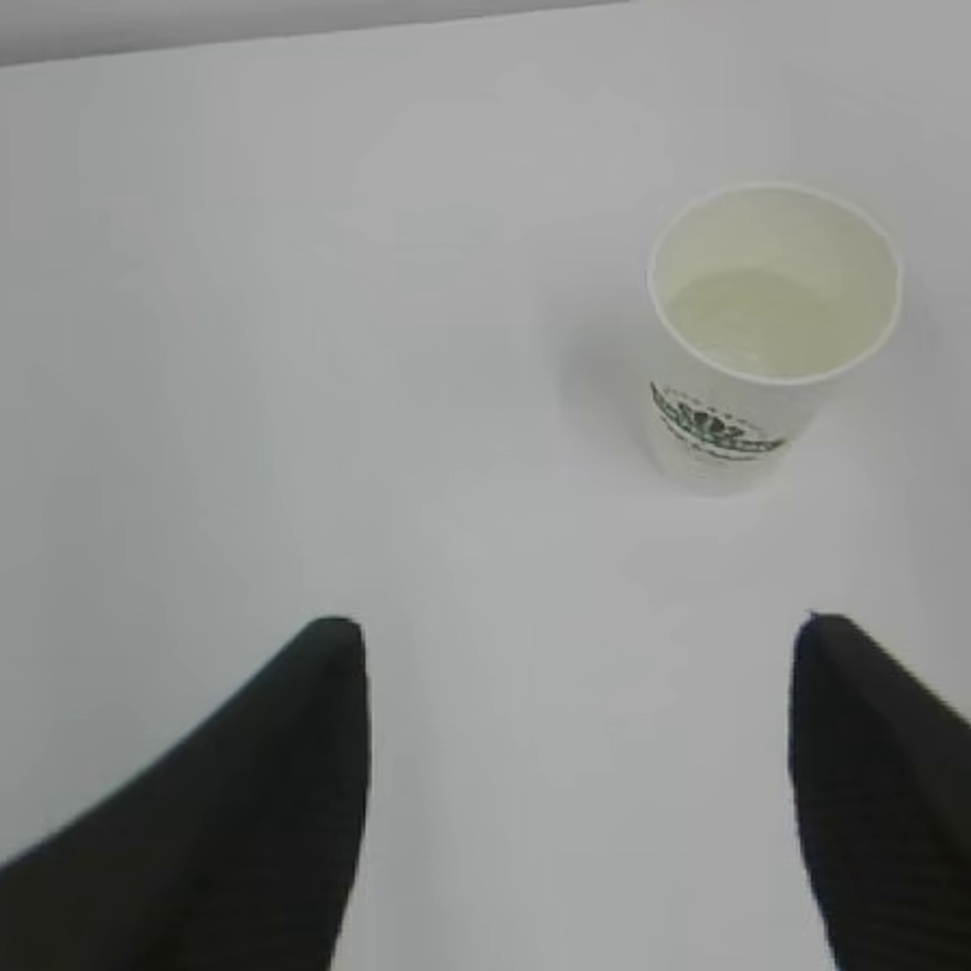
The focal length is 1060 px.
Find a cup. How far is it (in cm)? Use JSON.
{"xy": [773, 280], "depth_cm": 41.3}
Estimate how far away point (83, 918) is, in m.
0.066
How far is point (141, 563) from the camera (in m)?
0.424
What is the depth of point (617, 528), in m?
0.441
